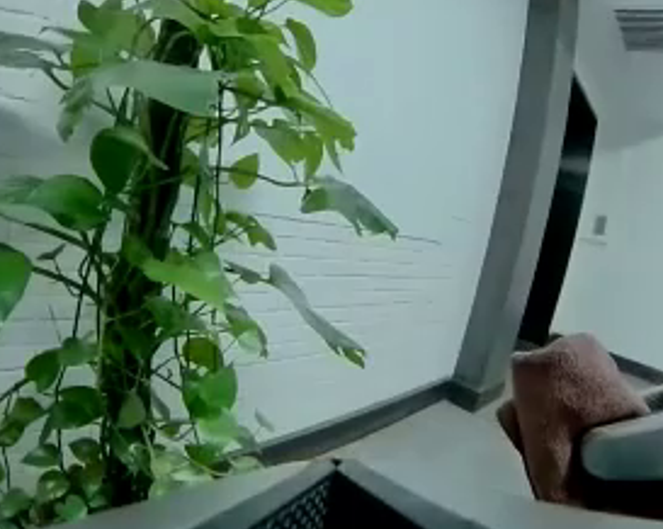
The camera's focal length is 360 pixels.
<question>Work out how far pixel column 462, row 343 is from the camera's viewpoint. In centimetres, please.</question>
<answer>Roughly 213.5 centimetres</answer>
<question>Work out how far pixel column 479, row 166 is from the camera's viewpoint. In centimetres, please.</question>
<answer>Roughly 185.9 centimetres</answer>
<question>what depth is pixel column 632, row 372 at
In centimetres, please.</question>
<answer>Roughly 317.2 centimetres</answer>
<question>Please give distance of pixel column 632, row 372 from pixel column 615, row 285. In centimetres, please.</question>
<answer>Roughly 97.3 centimetres</answer>
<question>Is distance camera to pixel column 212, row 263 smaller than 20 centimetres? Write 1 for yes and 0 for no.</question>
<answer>0</answer>
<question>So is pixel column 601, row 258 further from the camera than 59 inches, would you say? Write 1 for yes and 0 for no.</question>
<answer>1</answer>
